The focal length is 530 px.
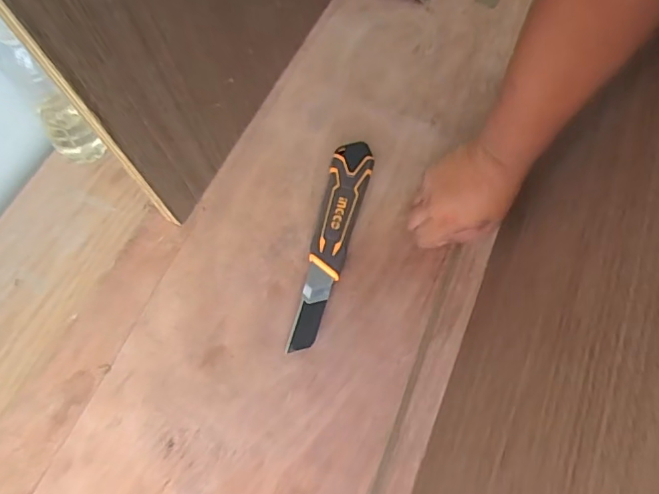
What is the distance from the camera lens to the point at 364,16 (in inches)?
27.33

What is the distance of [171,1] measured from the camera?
0.462 m

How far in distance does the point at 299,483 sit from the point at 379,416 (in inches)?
3.70

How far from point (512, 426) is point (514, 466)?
32 mm

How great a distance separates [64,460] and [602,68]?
545 millimetres

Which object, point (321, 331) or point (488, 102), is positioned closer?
point (321, 331)

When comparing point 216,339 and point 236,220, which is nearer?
point 216,339

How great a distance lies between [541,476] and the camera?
293 millimetres

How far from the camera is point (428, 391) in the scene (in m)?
0.514

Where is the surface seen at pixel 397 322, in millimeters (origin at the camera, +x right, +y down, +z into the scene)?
(68, 76, 538)

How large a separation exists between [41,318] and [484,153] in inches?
17.99

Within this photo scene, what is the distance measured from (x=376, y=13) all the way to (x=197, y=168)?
32.9 centimetres

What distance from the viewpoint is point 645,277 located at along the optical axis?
285mm

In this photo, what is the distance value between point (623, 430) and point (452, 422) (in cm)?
22.8

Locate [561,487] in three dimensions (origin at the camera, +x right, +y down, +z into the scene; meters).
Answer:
(0.117, 0.121, 0.269)

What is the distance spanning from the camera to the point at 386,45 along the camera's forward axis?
2.213ft

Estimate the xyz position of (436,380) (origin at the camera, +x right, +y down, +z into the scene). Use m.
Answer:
(0.104, 0.130, 0.518)

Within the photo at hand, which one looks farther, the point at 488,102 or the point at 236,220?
the point at 488,102

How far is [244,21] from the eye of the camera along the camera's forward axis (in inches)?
21.82

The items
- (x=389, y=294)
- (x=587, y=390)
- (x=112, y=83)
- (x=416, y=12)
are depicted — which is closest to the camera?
(x=587, y=390)

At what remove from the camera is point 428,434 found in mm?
500

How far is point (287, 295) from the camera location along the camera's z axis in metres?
0.546

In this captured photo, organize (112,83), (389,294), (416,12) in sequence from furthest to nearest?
(416,12) → (389,294) → (112,83)
